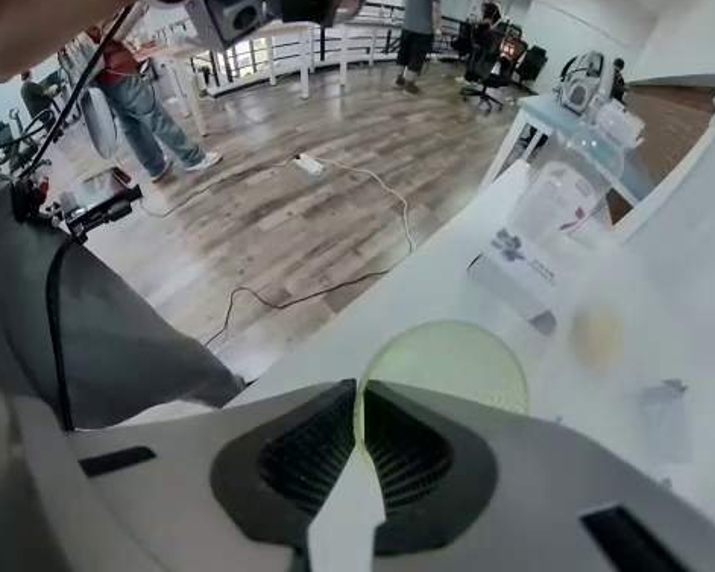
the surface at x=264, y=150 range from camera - 59.2 inches
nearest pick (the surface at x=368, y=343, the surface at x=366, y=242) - the surface at x=368, y=343
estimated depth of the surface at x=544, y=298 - 7.5 inches
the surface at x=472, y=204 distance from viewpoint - 11.3 inches
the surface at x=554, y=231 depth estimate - 7.8 inches
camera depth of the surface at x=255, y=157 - 57.6 inches
